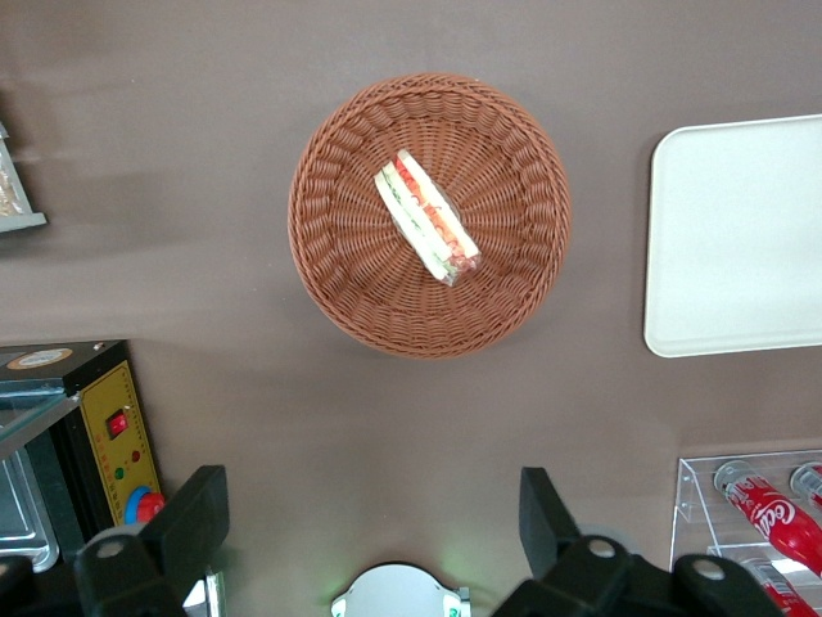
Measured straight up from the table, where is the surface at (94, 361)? Its height is 7.0 cm.
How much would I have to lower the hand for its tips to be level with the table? The tips are 43.7 cm up.
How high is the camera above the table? The camera is at 57.8 cm.
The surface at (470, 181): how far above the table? Its height is 2.1 cm.
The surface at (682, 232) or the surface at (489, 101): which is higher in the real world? The surface at (489, 101) is higher.
